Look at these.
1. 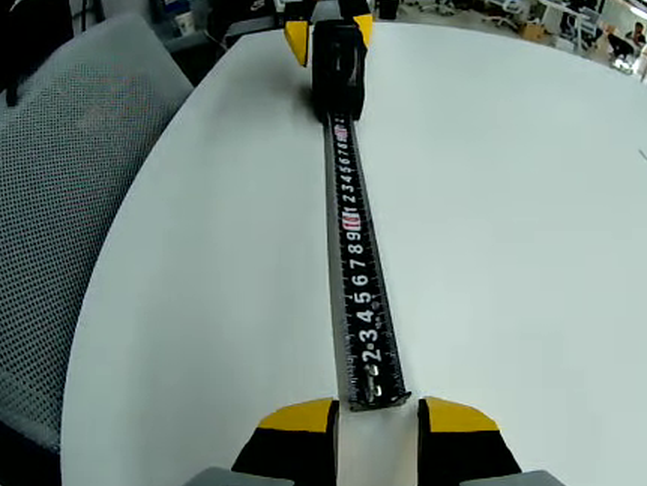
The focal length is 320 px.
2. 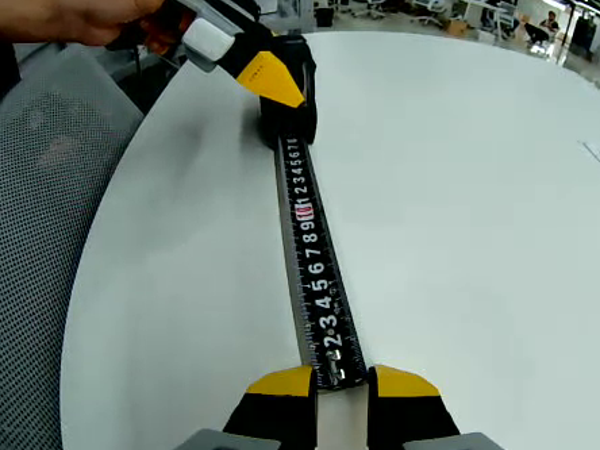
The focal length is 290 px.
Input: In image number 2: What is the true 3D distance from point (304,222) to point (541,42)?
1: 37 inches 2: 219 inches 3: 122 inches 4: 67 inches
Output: 2: 219 inches
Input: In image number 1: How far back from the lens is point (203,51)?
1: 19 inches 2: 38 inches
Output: 2: 38 inches
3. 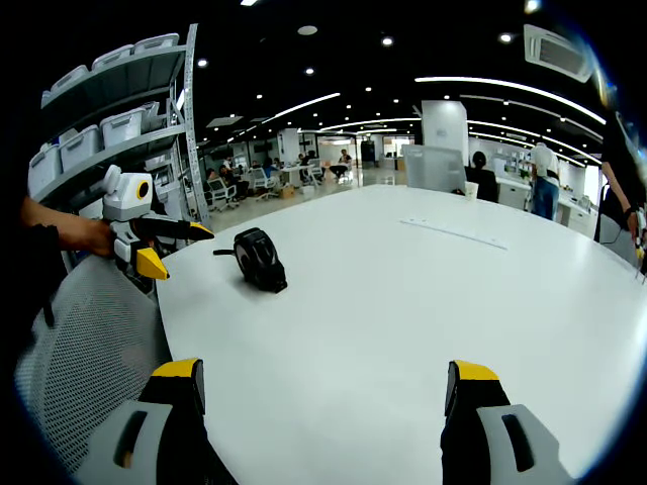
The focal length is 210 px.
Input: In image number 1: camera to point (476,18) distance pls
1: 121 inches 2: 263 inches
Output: 1: 121 inches
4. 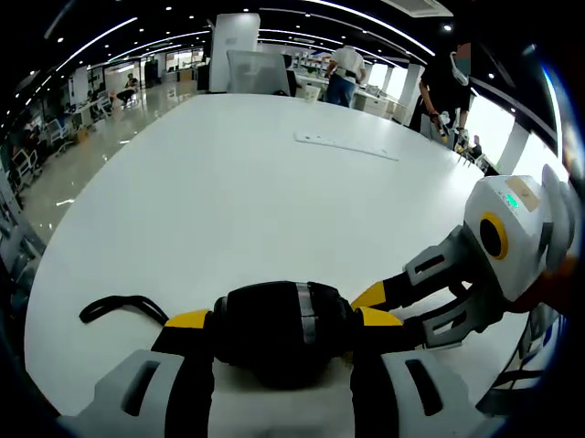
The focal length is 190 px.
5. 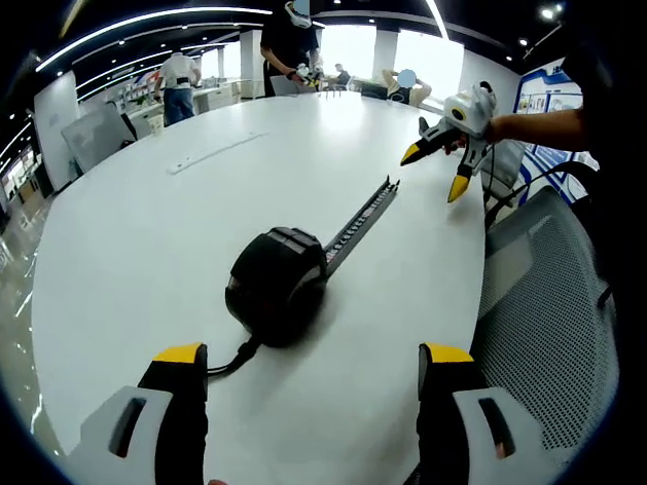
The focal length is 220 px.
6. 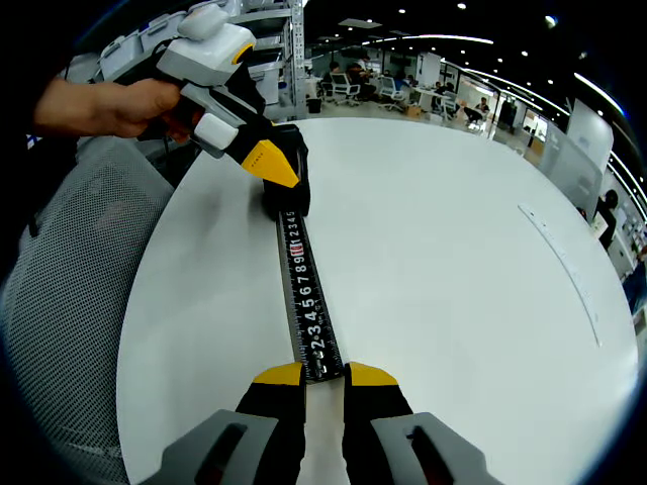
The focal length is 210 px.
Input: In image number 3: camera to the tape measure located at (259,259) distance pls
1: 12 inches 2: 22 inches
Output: 1: 12 inches
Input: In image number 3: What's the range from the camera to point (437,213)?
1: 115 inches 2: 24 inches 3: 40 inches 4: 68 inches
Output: 2: 24 inches
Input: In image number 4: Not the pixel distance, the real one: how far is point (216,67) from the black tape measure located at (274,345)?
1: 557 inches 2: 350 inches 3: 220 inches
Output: 3: 220 inches
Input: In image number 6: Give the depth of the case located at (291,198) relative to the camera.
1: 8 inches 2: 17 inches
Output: 1: 8 inches
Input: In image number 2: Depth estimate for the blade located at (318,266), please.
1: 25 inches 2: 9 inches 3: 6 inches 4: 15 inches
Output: 3: 6 inches
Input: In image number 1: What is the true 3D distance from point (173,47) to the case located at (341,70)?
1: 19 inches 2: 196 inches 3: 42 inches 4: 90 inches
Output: 3: 42 inches
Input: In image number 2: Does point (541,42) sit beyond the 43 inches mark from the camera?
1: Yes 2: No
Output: 1: Yes
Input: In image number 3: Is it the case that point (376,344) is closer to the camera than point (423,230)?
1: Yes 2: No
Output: 1: Yes
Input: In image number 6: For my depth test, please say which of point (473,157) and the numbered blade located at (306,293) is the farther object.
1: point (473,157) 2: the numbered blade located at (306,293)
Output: 1: point (473,157)
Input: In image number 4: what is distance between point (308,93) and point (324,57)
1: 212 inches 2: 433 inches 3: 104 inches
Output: 1: 212 inches
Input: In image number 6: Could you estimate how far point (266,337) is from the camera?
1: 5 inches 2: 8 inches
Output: 1: 5 inches
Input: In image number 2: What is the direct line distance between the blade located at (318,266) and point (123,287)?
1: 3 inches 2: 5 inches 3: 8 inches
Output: 2: 5 inches
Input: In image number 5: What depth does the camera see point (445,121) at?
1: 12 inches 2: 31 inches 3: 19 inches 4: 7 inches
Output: 1: 12 inches
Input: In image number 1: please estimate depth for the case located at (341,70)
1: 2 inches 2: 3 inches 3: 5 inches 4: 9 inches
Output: 4: 9 inches
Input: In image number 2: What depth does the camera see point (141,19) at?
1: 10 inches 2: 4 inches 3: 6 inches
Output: 3: 6 inches
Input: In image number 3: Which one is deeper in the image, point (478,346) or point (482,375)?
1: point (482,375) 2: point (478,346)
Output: 2: point (478,346)
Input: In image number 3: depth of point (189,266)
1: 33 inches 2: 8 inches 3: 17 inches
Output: 3: 17 inches
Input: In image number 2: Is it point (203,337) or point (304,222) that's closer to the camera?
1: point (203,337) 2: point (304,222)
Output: 1: point (203,337)
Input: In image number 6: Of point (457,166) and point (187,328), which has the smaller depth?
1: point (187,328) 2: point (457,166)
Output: 1: point (187,328)
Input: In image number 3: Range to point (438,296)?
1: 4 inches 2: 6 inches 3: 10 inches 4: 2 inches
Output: 3: 10 inches
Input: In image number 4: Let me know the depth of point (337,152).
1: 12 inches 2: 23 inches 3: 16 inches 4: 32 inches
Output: 3: 16 inches
